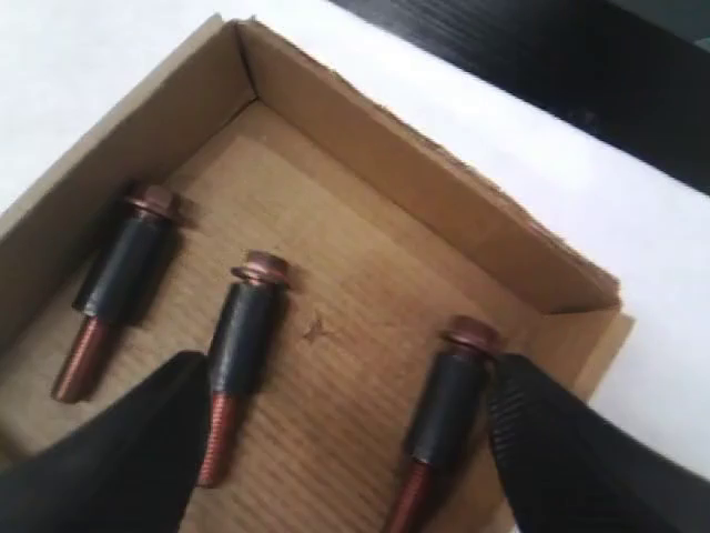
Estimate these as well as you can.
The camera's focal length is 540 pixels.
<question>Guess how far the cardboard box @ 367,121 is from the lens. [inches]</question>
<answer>Roughly 6.9 inches</answer>
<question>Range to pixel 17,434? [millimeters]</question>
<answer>Roughly 174 millimeters</answer>
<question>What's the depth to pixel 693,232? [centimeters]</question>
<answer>Roughly 21.2 centimeters</answer>
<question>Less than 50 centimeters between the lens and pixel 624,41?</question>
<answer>Yes</answer>
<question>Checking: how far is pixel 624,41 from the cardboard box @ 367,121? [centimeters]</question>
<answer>Roughly 13.5 centimeters</answer>
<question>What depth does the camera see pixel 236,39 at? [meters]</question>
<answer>Roughly 0.182 meters</answer>
